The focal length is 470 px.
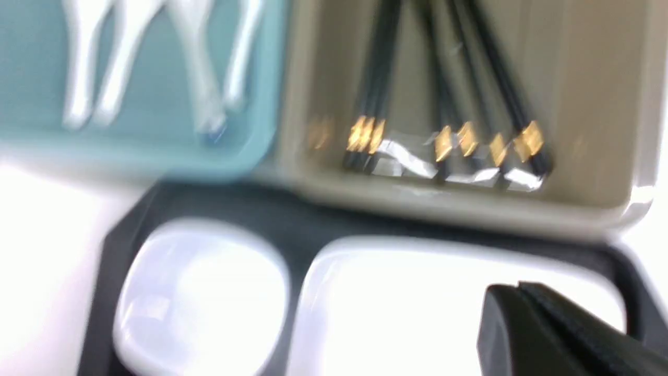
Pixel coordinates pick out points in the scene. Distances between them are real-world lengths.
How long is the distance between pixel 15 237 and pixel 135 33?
0.670 ft

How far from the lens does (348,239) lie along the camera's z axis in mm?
375

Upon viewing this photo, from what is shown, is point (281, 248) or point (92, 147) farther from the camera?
point (281, 248)

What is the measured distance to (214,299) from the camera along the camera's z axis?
0.382 meters

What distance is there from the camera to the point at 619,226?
284 millimetres

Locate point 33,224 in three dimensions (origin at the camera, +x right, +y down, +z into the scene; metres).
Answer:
(-0.267, 0.024, 0.408)

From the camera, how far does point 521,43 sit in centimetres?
38.0

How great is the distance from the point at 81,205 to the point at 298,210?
0.188 meters

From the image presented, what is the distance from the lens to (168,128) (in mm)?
399

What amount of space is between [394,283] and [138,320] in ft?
0.647

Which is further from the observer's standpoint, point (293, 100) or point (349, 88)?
point (349, 88)

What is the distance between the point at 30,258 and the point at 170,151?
0.199 m

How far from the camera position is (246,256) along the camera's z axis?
0.379 m

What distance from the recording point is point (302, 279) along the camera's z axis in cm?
38.0

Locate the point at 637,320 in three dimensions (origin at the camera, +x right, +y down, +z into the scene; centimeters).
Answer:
(21.7, 9.2, 35.1)

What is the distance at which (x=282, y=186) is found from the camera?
38.8cm

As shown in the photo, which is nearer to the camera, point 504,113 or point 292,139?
point 292,139

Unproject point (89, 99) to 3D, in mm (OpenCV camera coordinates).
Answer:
(-216, -83, 404)

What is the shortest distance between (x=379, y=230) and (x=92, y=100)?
26.7cm

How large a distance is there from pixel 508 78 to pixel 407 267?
0.170 meters

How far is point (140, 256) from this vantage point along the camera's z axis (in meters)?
0.367
